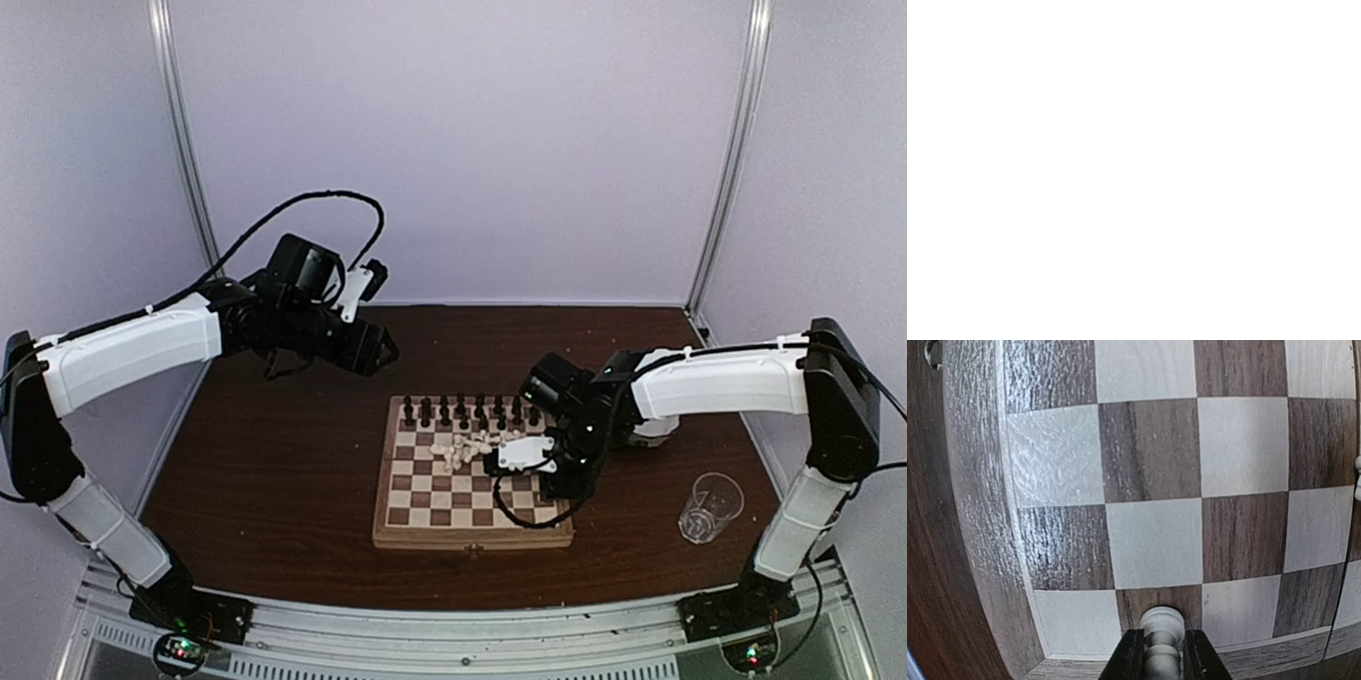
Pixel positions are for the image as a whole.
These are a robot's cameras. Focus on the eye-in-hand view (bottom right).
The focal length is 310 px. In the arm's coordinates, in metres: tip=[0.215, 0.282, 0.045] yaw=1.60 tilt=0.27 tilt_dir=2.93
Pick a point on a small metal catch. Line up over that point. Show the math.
Small metal catch: pixel (933, 352)
Where the gripper would land: (1163, 645)
Offset right in the image ≈ -0.097 m
Offset up in the image ≈ 0.110 m
Image right, in the arm's axes = (cos(yaw), sin(yaw)) = (cos(1.60), sin(1.60)) = (-0.029, 1.000)
Image up, in the arm's axes = (-sin(yaw), cos(yaw)) = (-1.000, -0.029)
Move = offset right * image right + offset up * image up = -0.097 * (-0.029, 1.000) + 0.110 * (-1.000, -0.029) = (-0.107, -0.100) m
New position = tip + move = (0.215, 0.282) + (-0.107, -0.100) = (0.108, 0.182) m
Distance to move = sqrt((-0.107)^2 + (-0.100)^2) = 0.146 m
Lined up before moving (within 0.02 m)? 0.146 >= 0.02, so no
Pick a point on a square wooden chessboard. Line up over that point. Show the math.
Square wooden chessboard: pixel (978, 538)
Where the gripper would land: (1163, 645)
Offset right in the image ≈ -0.063 m
Offset up in the image ≈ 0.035 m
Image right, in the arm's axes = (cos(yaw), sin(yaw)) = (cos(1.60), sin(1.60)) = (-0.029, 1.000)
Image up, in the arm's axes = (-sin(yaw), cos(yaw)) = (-1.000, -0.029)
Move = offset right * image right + offset up * image up = -0.063 * (-0.029, 1.000) + 0.035 * (-1.000, -0.029) = (-0.033, -0.064) m
New position = tip + move = (0.215, 0.282) + (-0.033, -0.064) = (0.182, 0.218) m
Distance to move = sqrt((-0.033)^2 + (-0.064)^2) = 0.072 m
Lined up before moving (within 0.02 m)? 0.072 >= 0.02, so no
